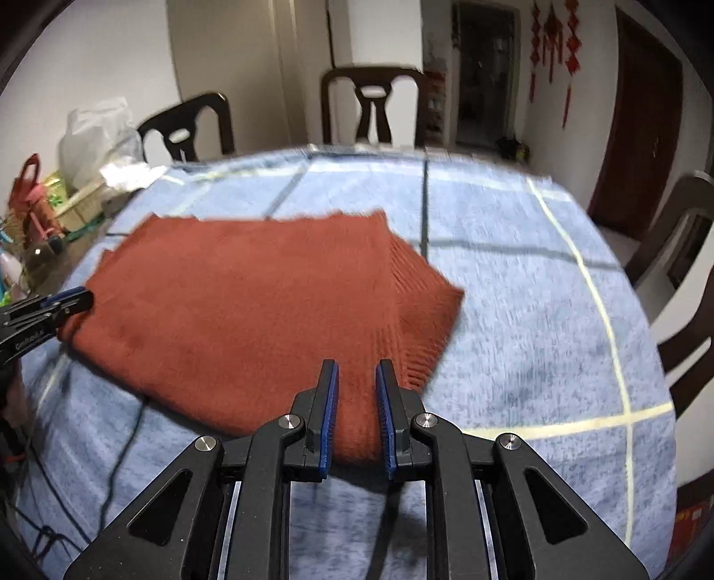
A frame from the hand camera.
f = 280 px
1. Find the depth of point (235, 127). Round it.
Relative to the camera, point (235, 127) sits at a depth of 92 centimetres.
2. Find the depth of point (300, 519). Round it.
Relative to the camera, point (300, 519) sits at a depth of 10 centimetres.
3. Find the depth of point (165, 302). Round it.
Relative to the camera, point (165, 302) sits at a depth of 17 centimetres.
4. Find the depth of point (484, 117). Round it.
Relative to the camera, point (484, 117) sits at a depth of 270 centimetres.
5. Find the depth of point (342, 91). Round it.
Relative to the camera, point (342, 91) sits at a depth of 84 centimetres.
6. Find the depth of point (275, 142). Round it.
Relative to the camera, point (275, 142) sits at a depth of 95 centimetres.
